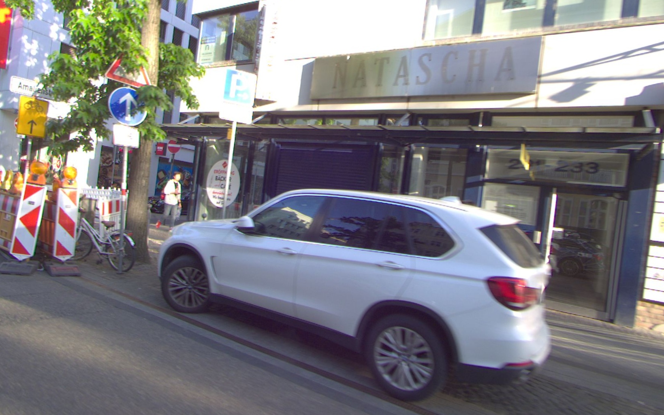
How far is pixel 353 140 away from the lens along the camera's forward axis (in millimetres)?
9179

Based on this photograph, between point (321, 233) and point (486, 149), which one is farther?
point (486, 149)

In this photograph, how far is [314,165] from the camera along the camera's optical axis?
34.7ft

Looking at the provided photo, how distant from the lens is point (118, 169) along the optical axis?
2086 cm

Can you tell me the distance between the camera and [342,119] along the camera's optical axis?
1033 cm

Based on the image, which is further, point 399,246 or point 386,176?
point 386,176

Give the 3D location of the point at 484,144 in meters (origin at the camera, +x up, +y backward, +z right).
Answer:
(1.17, -7.81, 2.92)

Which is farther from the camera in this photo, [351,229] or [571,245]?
[571,245]

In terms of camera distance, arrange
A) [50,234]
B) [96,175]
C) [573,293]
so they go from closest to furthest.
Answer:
[50,234] < [573,293] < [96,175]

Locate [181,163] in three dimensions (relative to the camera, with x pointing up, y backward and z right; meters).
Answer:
(2.84, -26.81, -10.25)

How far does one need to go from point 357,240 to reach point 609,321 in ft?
19.6

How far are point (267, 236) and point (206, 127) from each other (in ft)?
23.2

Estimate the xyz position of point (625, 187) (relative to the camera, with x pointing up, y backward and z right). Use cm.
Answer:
(33, -726, 517)

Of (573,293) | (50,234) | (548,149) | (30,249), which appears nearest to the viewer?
(30,249)

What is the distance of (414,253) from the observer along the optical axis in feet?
11.9

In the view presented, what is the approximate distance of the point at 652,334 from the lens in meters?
6.84

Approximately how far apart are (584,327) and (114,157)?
21.1 meters

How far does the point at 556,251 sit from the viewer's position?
17.0 metres

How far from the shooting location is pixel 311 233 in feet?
13.5

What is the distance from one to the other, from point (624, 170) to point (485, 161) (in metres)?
2.76

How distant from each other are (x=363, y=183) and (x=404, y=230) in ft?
20.3

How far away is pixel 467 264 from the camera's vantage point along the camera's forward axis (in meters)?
3.43

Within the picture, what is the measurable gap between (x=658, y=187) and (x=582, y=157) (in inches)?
74.5
